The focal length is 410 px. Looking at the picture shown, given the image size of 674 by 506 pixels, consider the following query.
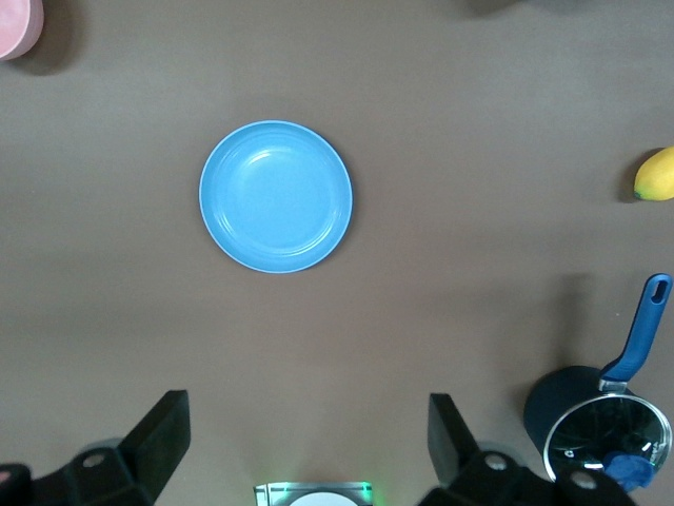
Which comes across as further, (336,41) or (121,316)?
(121,316)

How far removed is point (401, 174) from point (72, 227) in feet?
1.522

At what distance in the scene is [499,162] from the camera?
541mm

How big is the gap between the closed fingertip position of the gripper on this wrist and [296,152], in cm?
41.6

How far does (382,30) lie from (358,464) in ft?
2.121

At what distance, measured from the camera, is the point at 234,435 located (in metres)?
0.655

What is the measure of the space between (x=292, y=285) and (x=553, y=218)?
1.235 feet

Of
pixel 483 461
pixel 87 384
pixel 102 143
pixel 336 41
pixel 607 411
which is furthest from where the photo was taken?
pixel 87 384

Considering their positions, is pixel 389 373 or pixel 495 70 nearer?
pixel 495 70

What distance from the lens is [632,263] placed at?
57.6 cm

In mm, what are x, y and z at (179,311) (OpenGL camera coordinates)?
(-236, -84, -599)

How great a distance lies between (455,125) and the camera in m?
0.529

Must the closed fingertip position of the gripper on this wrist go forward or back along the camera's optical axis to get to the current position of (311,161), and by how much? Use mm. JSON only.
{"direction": "forward", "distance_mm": 369}

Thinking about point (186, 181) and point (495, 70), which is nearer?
point (495, 70)

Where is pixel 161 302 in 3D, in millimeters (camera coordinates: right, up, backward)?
(-261, -69, -595)

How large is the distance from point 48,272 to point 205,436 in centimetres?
34.5

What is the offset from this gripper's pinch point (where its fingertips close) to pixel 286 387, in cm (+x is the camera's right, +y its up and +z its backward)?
(-7.1, -14.6, -46.8)

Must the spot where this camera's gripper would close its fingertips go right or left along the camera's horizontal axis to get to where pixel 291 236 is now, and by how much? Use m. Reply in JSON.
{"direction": "left", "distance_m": 0.056}

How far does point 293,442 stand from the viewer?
2.159 ft

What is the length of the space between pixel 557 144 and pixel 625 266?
0.206 m

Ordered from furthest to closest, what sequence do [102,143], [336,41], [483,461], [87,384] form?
[87,384] > [102,143] > [336,41] > [483,461]

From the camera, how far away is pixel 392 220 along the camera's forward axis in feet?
1.846

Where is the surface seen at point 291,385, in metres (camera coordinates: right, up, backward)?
(-0.075, -0.202, -0.631)

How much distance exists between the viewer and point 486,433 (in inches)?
25.71

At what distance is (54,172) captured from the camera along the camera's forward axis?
21.54 inches

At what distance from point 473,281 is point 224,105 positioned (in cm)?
41.6

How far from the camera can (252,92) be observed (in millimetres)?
519
